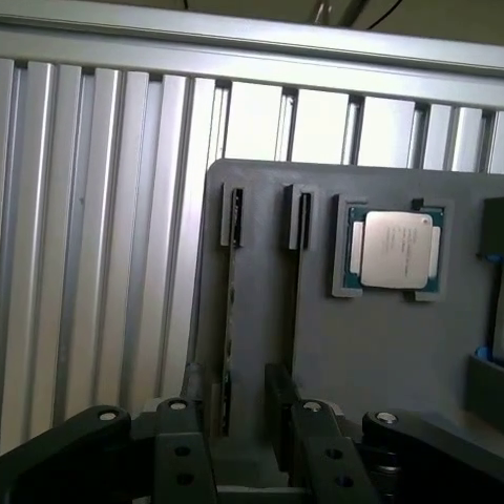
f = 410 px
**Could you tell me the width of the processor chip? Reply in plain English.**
Around 3.9 centimeters across.

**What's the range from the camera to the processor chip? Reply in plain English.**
Roughly 22.8 centimeters from the viewpoint.

